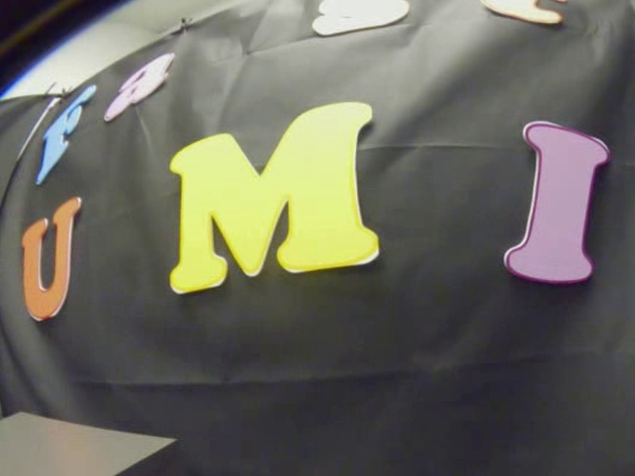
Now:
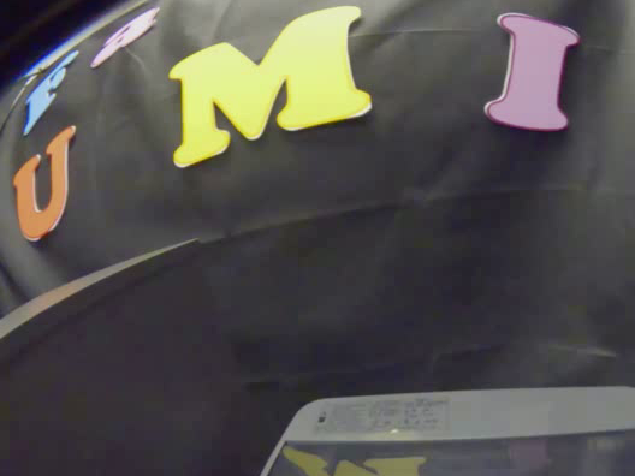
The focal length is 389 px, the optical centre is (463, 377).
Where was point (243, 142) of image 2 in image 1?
[241, 277]
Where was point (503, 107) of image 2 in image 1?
[524, 255]
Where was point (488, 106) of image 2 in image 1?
[508, 254]
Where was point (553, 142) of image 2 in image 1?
[576, 294]
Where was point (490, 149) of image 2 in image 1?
[507, 307]
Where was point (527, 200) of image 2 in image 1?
[544, 367]
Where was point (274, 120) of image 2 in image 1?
[274, 256]
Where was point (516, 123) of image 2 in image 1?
[537, 275]
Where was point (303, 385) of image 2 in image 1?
out of view
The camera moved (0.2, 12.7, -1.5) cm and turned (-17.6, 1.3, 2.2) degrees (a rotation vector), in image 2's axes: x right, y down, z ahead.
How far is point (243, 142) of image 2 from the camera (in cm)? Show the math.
In image 1: (241, 277)
Lens distortion: too large to triangulate
Depth ~ 42.2 cm
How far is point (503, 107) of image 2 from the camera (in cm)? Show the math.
In image 1: (524, 255)
Lens distortion: too large to triangulate
Depth ~ 43.7 cm
